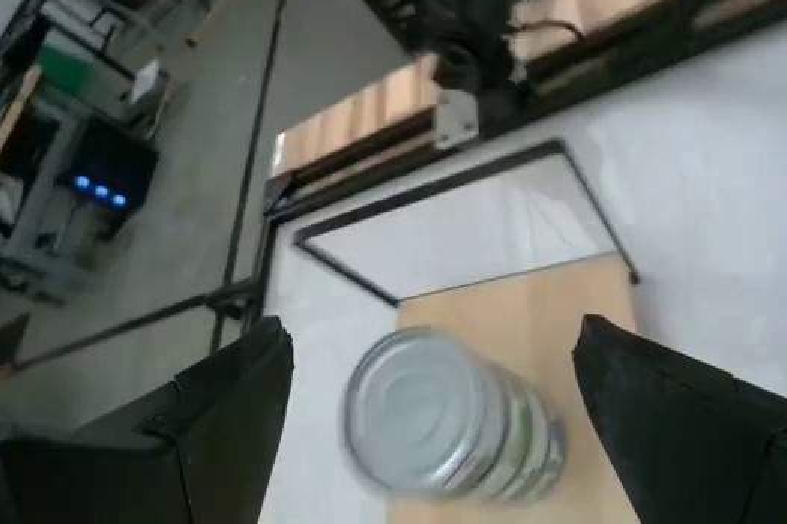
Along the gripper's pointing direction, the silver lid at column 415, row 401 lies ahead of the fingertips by 123 millimeters.
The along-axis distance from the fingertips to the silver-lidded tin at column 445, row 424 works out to 106 millimeters.
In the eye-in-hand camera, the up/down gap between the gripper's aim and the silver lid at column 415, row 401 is 106 millimeters down.
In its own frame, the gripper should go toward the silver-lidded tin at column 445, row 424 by 19 millimeters right and 107 millimeters down.
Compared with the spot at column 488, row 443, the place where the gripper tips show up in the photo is higher.
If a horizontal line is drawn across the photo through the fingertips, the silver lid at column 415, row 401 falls below it.
